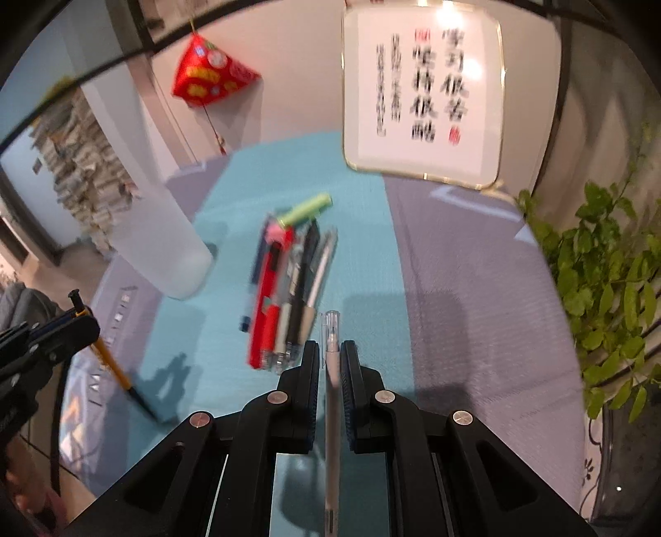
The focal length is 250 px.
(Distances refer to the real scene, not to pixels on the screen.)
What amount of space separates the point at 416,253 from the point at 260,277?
142mm

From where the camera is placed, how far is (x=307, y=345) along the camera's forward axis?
0.379 ft

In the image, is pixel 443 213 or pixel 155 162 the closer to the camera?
pixel 443 213

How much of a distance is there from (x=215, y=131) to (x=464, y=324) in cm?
73.6

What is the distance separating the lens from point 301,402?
3.06 inches

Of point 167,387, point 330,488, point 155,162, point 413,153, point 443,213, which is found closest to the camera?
point 330,488

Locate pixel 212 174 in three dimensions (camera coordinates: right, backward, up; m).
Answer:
(-0.205, -0.387, 0.190)

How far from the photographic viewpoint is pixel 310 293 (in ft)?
0.670

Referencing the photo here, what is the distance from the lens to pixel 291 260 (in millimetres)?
224

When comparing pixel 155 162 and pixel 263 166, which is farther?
pixel 155 162

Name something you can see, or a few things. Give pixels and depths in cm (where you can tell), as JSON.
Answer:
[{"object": "yellow pen", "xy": [110, 359]}, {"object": "clear white pen", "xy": [332, 391]}, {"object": "cup", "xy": [165, 231], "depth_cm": 18.5}, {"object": "green plant", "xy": [610, 289]}]

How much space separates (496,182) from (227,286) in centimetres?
33.4

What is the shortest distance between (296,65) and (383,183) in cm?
42.7

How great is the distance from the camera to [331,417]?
0.375 ft

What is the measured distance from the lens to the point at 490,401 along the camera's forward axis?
13.4 centimetres

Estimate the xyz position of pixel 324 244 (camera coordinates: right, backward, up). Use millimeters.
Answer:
(-4, -232, 35)

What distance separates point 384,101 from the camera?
0.238m

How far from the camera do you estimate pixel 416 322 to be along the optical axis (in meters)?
0.180
